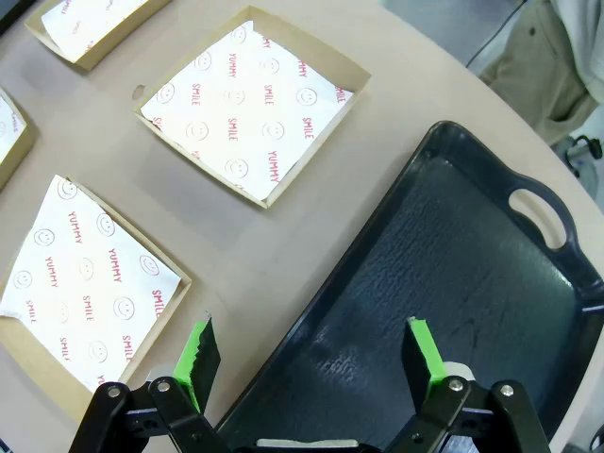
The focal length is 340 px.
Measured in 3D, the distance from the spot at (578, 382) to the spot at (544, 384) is 4.1 centimeters.
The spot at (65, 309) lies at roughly 22.3 centimeters from the camera.
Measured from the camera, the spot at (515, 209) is 28.1 centimeters away.
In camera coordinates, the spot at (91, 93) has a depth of 25.3 centimeters.
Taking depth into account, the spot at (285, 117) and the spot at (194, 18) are 14.9 centimeters apart.
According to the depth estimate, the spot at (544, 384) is 25.9 centimeters from the camera.
